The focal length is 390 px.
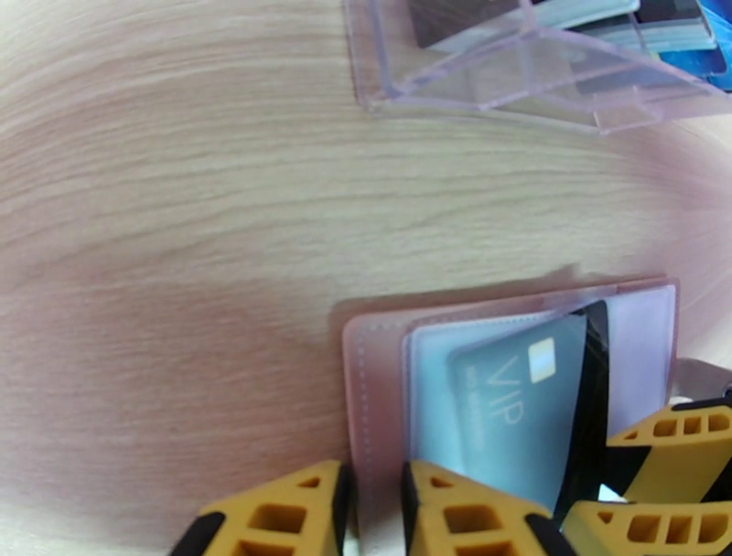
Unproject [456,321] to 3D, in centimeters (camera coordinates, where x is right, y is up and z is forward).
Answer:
(2.2, -0.9, 9.7)

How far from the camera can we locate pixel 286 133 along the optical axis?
0.272 feet

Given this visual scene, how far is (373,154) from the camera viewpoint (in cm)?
9.0

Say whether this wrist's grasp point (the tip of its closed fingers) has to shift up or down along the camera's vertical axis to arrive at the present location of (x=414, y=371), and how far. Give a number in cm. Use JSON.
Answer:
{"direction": "up", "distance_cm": 2.7}

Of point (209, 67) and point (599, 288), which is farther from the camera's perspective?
point (599, 288)

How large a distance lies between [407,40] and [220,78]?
5.1cm

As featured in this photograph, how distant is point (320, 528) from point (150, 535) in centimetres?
6.1

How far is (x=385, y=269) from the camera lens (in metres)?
0.09

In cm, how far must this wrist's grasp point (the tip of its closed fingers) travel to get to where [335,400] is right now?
2.3

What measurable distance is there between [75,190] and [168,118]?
29 millimetres

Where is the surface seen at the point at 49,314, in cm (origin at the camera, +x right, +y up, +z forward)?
(-7.7, -0.7, 6.7)

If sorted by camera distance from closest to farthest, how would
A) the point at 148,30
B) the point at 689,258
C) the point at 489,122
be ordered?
the point at 148,30 < the point at 489,122 < the point at 689,258

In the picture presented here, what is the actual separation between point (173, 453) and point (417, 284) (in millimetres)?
75

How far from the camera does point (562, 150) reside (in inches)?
4.28

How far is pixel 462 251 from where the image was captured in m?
0.10

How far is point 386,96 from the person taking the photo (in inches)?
3.52

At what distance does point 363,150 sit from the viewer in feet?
0.29

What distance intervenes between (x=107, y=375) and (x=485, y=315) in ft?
0.32

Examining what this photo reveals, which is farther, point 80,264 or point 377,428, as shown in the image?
point 377,428

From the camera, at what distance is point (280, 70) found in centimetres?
8.1

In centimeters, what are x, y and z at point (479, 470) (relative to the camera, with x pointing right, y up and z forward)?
(3.2, -5.3, 9.9)

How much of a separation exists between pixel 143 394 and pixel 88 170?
0.181 feet

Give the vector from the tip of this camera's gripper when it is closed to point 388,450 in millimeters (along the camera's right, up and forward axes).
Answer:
(3, 6, 3)

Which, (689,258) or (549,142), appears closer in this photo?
(549,142)

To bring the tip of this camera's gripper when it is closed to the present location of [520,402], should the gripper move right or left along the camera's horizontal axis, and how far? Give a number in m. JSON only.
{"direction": "right", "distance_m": 0.041}

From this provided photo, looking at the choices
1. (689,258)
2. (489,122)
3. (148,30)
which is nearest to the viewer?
(148,30)

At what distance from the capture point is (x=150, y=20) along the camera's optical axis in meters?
0.07
